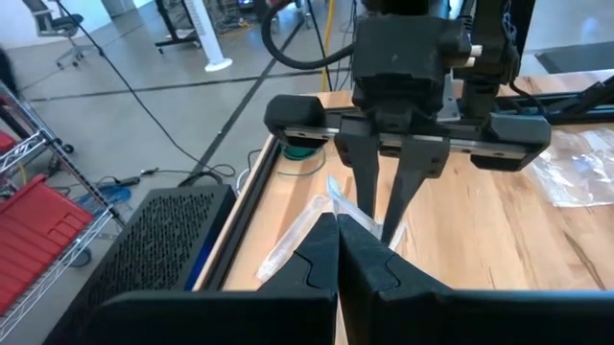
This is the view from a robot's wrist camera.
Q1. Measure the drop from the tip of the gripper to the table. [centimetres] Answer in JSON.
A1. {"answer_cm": 27.1}

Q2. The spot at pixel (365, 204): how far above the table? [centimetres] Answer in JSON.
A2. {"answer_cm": 19.6}

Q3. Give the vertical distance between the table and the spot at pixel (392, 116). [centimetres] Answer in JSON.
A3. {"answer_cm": 23.9}

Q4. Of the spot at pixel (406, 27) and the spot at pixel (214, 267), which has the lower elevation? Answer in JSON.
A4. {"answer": "spot at pixel (214, 267)"}

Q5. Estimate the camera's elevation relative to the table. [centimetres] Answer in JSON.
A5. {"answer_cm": 35.9}

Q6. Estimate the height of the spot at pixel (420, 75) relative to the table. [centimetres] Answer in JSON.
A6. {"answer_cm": 27.7}

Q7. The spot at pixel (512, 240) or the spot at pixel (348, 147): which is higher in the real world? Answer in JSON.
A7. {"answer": "spot at pixel (348, 147)"}

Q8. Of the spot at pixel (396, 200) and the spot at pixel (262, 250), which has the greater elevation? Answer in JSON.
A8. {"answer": "spot at pixel (396, 200)"}

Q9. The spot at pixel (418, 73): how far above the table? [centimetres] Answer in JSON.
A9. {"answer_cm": 27.8}

